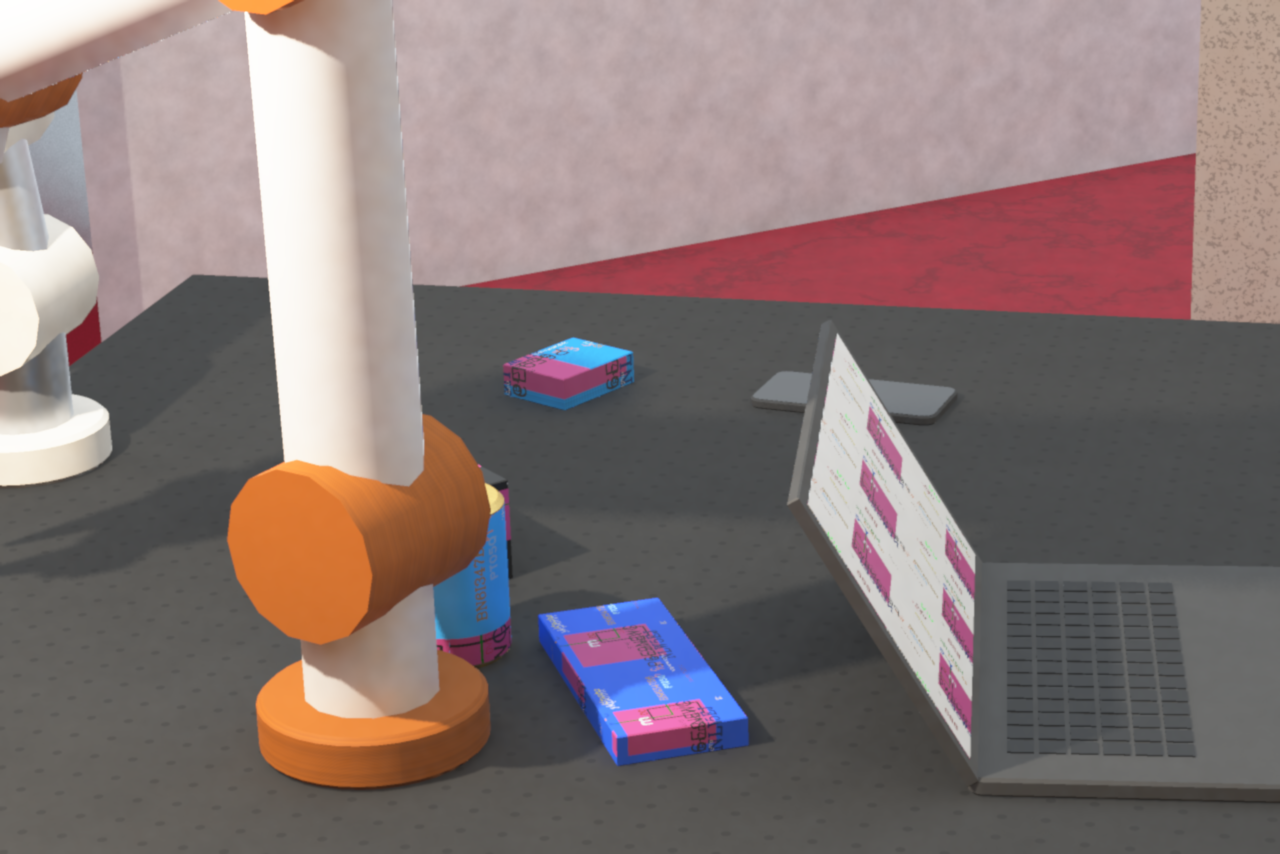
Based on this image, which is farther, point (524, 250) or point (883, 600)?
point (524, 250)

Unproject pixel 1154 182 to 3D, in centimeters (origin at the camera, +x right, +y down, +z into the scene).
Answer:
(95.4, -45.3, 543.4)

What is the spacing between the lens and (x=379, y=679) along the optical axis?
1.77 meters

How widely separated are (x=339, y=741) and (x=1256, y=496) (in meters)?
0.77

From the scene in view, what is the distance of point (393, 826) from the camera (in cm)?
171.8

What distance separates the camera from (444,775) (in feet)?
5.83

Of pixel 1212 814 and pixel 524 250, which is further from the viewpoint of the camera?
pixel 524 250

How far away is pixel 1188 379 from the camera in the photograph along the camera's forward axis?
95.12 inches

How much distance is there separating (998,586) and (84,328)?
8.092ft

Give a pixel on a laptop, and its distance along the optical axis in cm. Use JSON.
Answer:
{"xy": [1038, 633], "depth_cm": 191.5}

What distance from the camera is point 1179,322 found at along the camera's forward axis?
8.393ft

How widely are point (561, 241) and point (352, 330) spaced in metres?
3.34

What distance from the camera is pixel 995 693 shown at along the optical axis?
1.83 m

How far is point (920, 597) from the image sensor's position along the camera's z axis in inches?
71.61

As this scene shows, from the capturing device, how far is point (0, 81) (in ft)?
5.82

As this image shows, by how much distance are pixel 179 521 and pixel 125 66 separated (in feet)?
8.23

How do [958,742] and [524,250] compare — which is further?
[524,250]

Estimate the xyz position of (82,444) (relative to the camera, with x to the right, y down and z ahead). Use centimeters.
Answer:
(-43.4, 1.4, 227.9)
